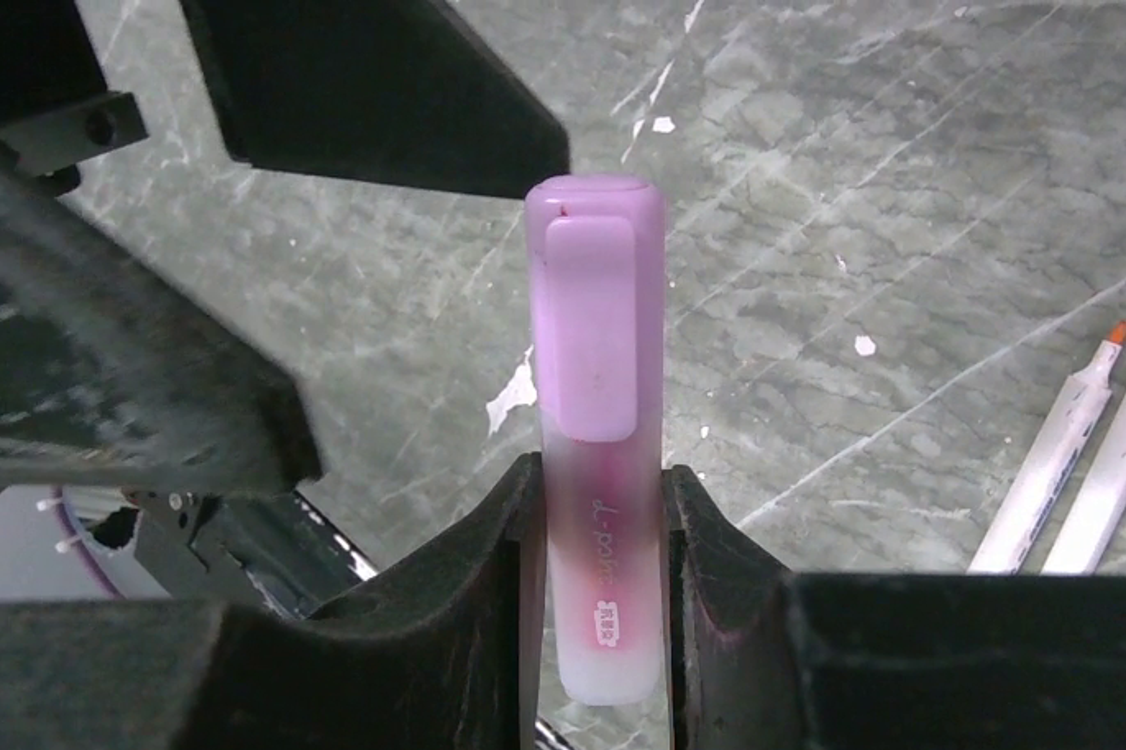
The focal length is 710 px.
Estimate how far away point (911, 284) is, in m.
0.240
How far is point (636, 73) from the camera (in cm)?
27.3
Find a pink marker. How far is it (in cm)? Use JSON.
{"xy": [595, 214], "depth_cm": 11.4}
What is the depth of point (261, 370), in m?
0.063
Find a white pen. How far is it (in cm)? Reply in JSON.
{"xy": [1079, 406], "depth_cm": 21.4}
